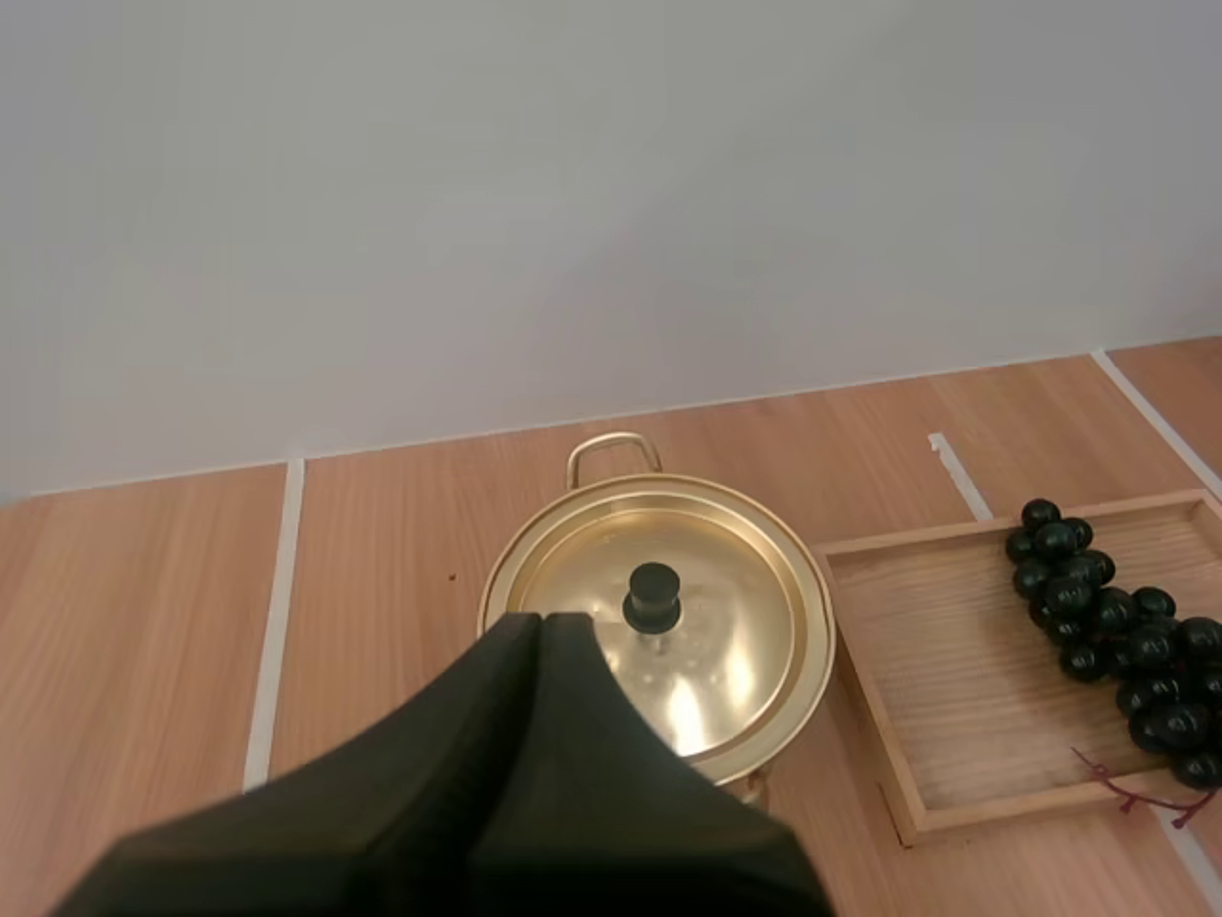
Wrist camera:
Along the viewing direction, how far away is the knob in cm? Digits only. 33.3
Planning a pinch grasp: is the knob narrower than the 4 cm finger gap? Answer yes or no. yes
